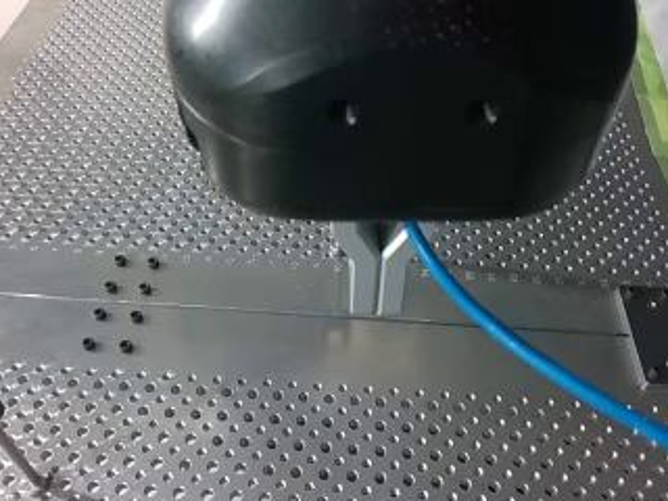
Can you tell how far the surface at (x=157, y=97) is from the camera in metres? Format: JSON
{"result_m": 0.745}
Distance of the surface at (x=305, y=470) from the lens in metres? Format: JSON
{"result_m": 0.449}
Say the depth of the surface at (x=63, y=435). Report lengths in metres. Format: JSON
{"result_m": 0.463}
